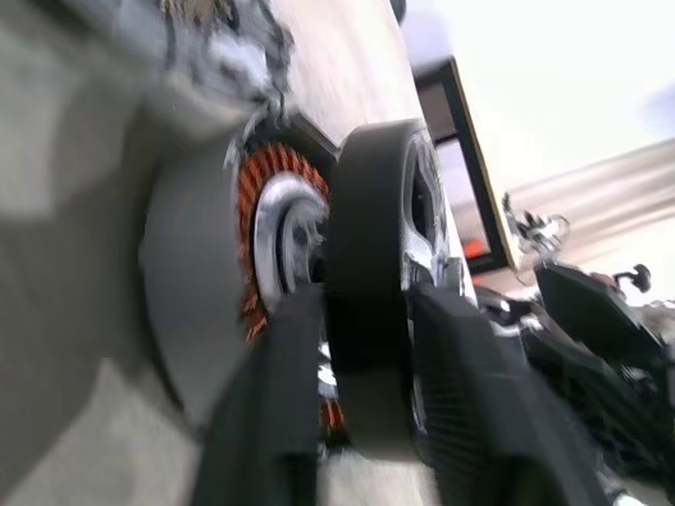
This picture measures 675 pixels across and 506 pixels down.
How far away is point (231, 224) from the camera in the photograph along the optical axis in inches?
4.06

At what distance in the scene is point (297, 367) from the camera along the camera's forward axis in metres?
0.069

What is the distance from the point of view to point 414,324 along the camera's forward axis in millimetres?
95

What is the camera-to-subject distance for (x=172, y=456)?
0.104 m

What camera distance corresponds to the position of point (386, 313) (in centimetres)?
9.5

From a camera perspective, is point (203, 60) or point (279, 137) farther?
point (279, 137)

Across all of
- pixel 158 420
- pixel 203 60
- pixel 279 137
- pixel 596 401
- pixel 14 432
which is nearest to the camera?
pixel 14 432

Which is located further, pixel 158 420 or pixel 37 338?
pixel 158 420

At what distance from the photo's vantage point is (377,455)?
0.112 metres

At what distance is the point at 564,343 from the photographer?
7.51 inches

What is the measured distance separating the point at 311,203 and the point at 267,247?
1.46 inches

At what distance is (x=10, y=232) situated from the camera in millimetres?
84

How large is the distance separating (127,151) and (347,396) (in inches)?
2.95

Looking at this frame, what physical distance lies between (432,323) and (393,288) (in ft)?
0.040

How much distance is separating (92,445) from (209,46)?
0.315ft

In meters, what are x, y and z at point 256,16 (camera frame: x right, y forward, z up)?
(-0.025, 0.158, 0.075)

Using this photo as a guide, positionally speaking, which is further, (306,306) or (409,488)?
(409,488)

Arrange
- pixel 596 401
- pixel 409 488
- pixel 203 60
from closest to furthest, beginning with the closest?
pixel 203 60 → pixel 596 401 → pixel 409 488

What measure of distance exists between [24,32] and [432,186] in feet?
0.331

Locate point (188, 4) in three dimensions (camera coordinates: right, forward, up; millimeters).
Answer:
(-37, 124, 62)

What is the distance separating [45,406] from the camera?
81mm

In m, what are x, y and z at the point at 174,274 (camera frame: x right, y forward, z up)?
(-0.034, 0.104, -0.005)

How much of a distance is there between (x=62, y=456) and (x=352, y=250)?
6.2 centimetres
